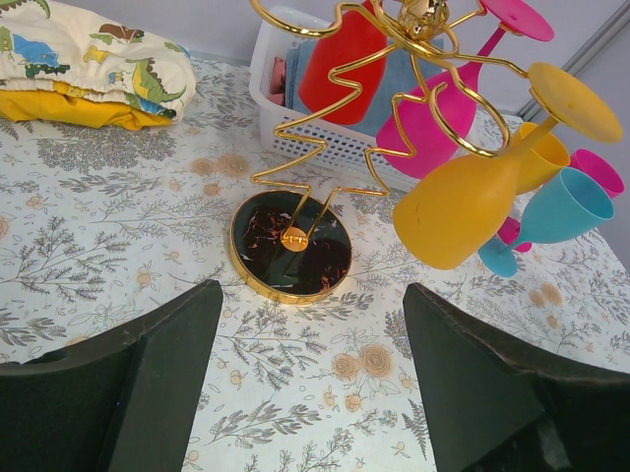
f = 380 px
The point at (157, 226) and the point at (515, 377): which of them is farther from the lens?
It's the point at (157, 226).
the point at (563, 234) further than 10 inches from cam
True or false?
True.
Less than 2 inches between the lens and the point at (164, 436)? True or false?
False.
